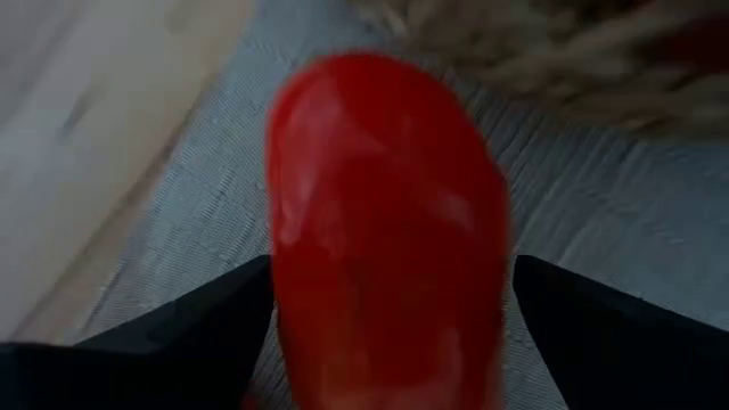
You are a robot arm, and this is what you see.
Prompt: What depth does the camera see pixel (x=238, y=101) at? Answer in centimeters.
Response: It's roughly 13.8 cm from the lens.

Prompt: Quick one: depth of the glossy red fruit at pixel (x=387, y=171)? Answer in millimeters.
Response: Roughly 93 mm from the viewpoint.

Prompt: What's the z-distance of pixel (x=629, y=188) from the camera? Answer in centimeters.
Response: It's 12.5 cm away.

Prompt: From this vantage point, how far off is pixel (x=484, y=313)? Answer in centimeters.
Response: Close to 10.3 cm.

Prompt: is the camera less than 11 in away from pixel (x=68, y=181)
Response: Yes.

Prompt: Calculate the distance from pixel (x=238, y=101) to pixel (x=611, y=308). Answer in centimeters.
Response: I get 13.1 cm.

